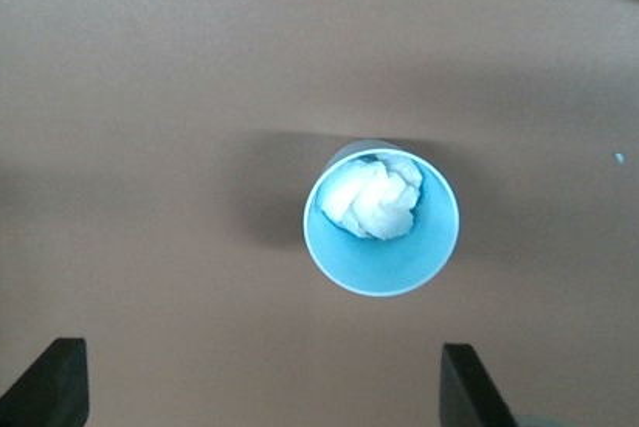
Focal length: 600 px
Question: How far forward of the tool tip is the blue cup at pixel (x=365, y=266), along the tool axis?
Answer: 168 mm

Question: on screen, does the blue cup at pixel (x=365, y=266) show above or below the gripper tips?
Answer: above

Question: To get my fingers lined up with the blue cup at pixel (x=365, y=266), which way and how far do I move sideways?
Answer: 45 mm to the right

